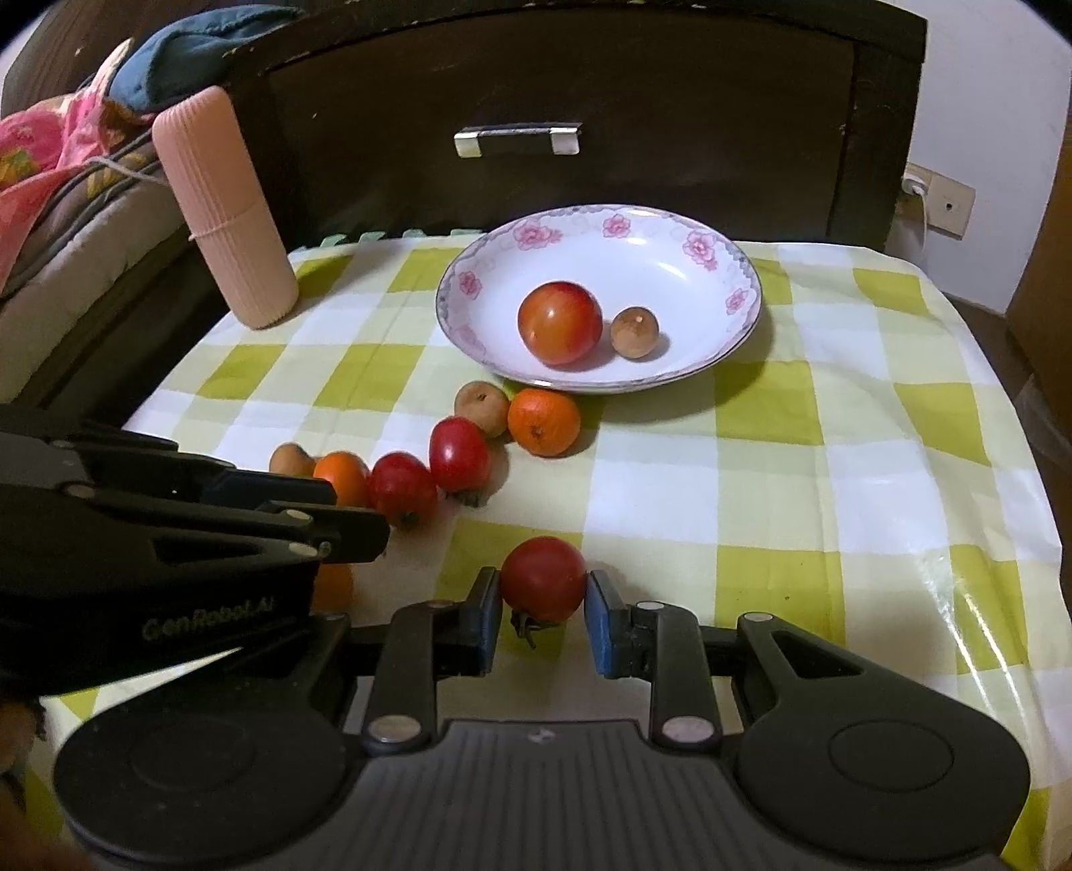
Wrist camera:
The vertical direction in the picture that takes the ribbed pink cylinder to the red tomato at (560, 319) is down.
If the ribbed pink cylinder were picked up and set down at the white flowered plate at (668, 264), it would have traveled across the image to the right.
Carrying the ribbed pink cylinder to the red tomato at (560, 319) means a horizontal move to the right in the frame.
